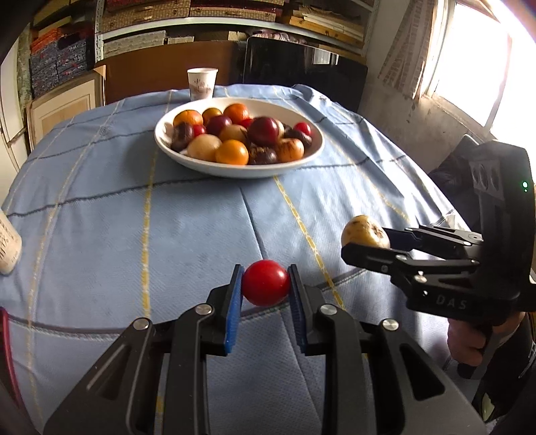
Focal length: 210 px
[request] If we keep only the pixel columns to the left of the yellowish fruit seen at (363, 230)'s center, is the red tomato seen at (265, 281)'s center kept?
[reply] yes
[request] Sorting by position in the frame with the highest in the image listed first, which of the red tomato seen at (265, 281) or the white paper cup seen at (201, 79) comes first?
[reply] the white paper cup
[request] Would the yellowish fruit seen at (363, 230) have a bigger row number than the white paper cup in an image array where row 0 is the top?
[reply] yes
[request] Is `depth(the white paper cup) - depth(the red tomato seen at (265, 281))` negative or positive?
[reply] positive
[request] To stretch a string straight from the camera to one object, which needs the shorter string, the white paper cup or the red tomato seen at (265, 281)?
[reply] the red tomato
[request] To bring the yellowish fruit seen at (363, 230) toward the red tomato seen at (265, 281), should the gripper drag it leftward in the image?
[reply] yes
